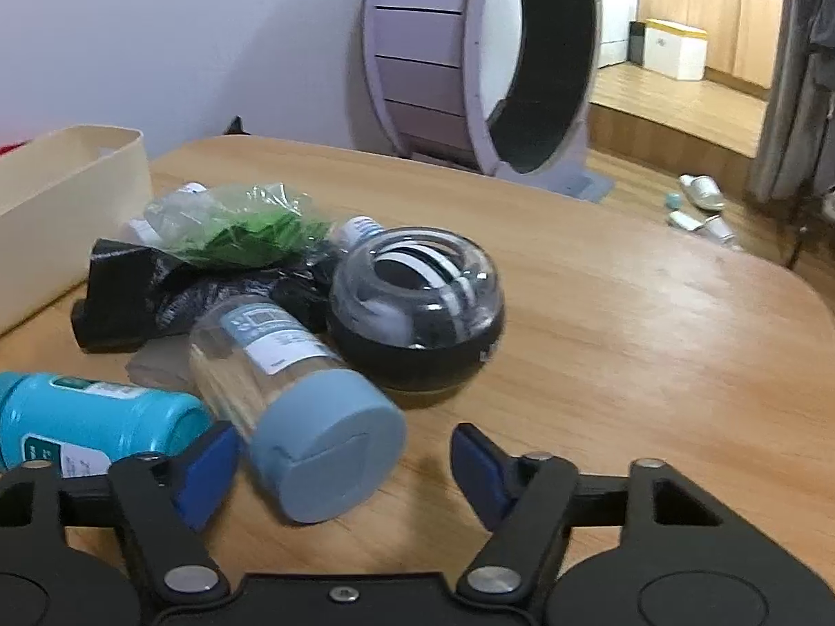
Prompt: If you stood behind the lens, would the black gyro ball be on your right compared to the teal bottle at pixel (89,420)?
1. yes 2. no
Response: 1

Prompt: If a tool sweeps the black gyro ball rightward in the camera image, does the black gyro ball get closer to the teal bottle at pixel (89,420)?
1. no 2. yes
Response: 1

